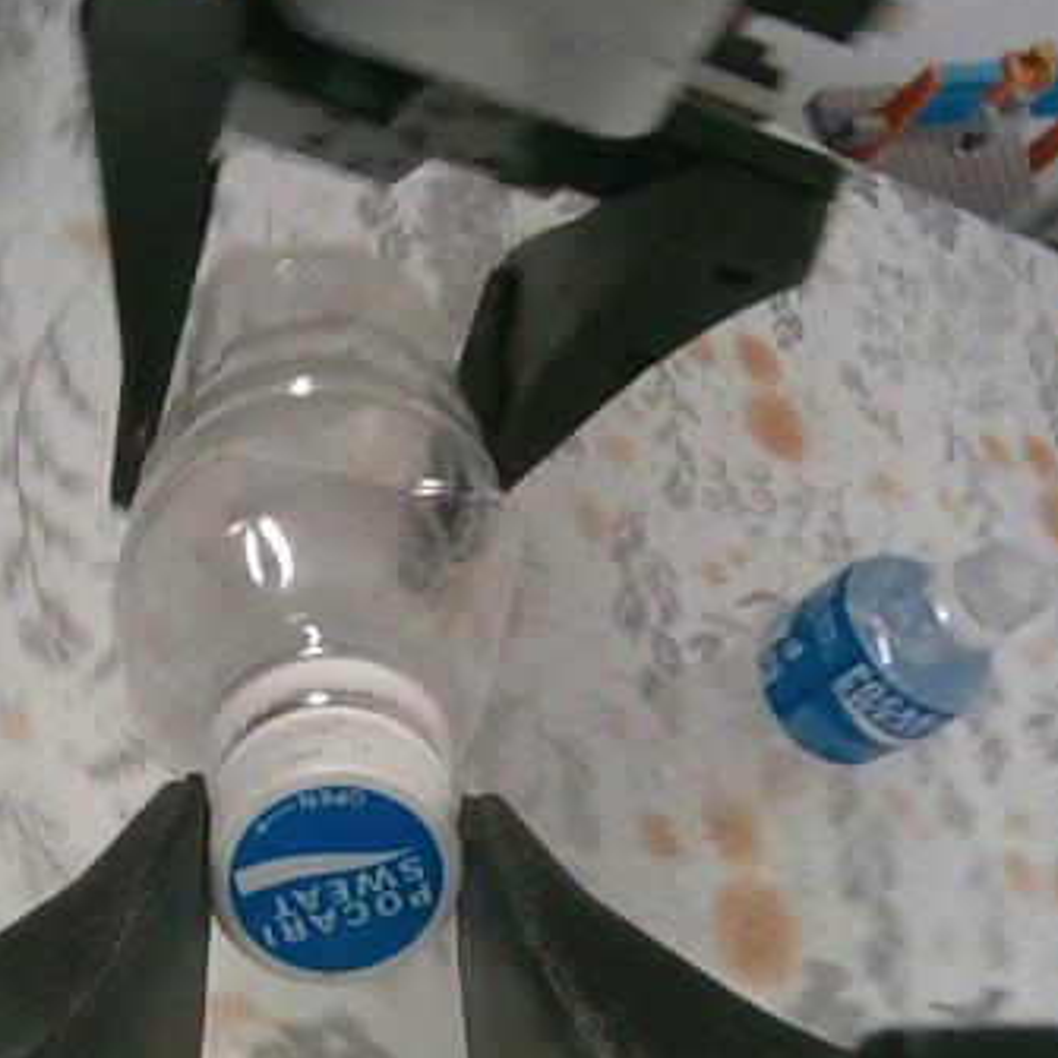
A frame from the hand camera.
1. Going to the blue-labelled bottle near (885,658) after the cap near (336,873), would the gripper head left or right?
right
2. If the picture were rotated 90 degrees clockwise, would the cap near (336,873) appear below or above the blue-labelled bottle near (885,658)?
above
3. Working up from the photo's lower edge, would the cap near (336,873) be met later than the blue-labelled bottle near (885,658)?
no
4. If depth is the z coordinate along the optical axis, pointing away from the lens, is the depth of the cap near (336,873) higher than that of the blue-labelled bottle near (885,658)?
no
5. Sorting the cap near (336,873) and the blue-labelled bottle near (885,658) by pixel row counted from the top, largest first, which ends up first in the list: the blue-labelled bottle near (885,658) or the cap near (336,873)?
the cap
